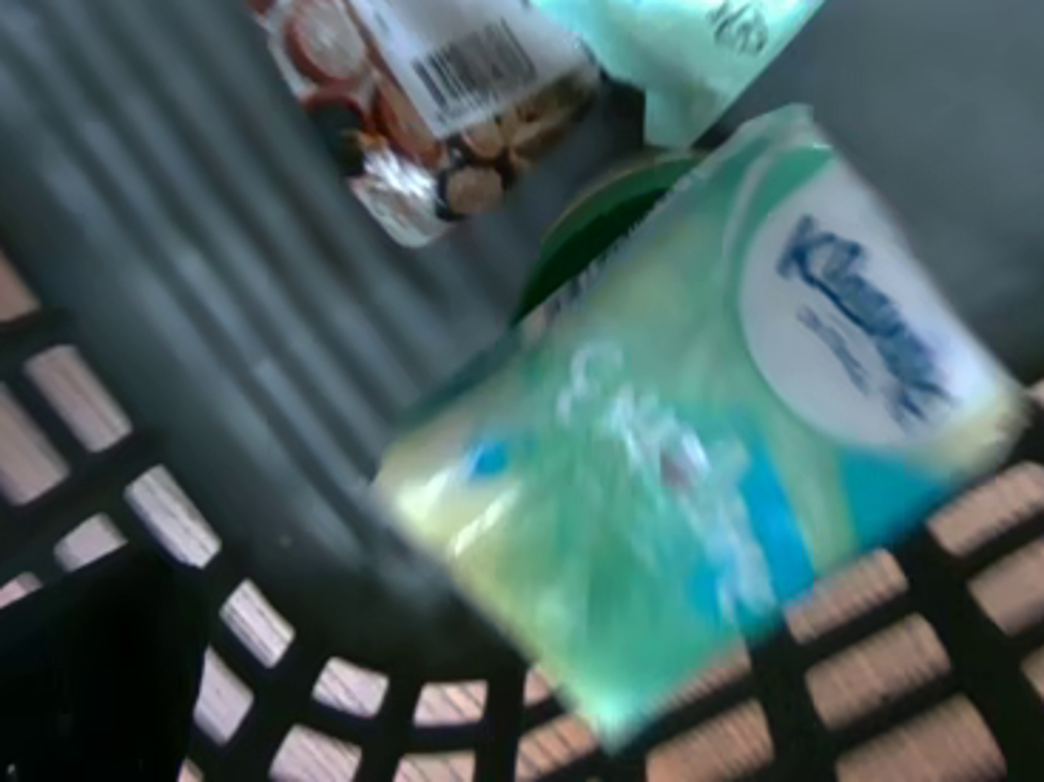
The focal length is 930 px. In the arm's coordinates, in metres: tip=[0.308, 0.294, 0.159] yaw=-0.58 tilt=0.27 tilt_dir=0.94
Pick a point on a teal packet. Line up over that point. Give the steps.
Teal packet: pixel (735, 408)
Where the gripper would land: (624, 502)
Offset right in the picture: about 0.014 m
Offset up in the picture: about 0.013 m
Picture right, in the arm's axes = (cos(yaw), sin(yaw)) = (cos(-0.58), sin(-0.58)) = (0.836, -0.548)
Picture up, in the arm's axes = (-sin(yaw), cos(yaw)) = (0.548, 0.836)
Move = offset right * picture right + offset up * picture up = 0.014 * (0.836, -0.548) + 0.013 * (0.548, 0.836) = (0.019, 0.003) m
Target = tip + move = (0.308, 0.294) + (0.019, 0.003) = (0.327, 0.297) m
Distance to move = sqrt(0.019^2 + 0.003^2) = 0.019 m
Lined up to begin with (within 0.02 m)? 0.019 < 0.02, so yes
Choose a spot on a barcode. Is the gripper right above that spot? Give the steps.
Barcode: pixel (482, 66)
Where the gripper would land: (624, 502)
Offset right in the picture: about -0.029 m
Offset up in the picture: about 0.057 m
Picture right, in the arm's axes = (cos(yaw), sin(yaw)) = (cos(-0.58), sin(-0.58)) = (0.836, -0.548)
Picture up, in the arm's axes = (-sin(yaw), cos(yaw)) = (0.548, 0.836)
Move = offset right * picture right + offset up * picture up = -0.029 * (0.836, -0.548) + 0.057 * (0.548, 0.836) = (0.007, 0.064) m
Target = tip + move = (0.308, 0.294) + (0.007, 0.064) = (0.315, 0.358) m
Distance to move = sqrt(0.007^2 + 0.064^2) = 0.064 m
Lined up (within 0.02 m)? 0.064 >= 0.02, so no
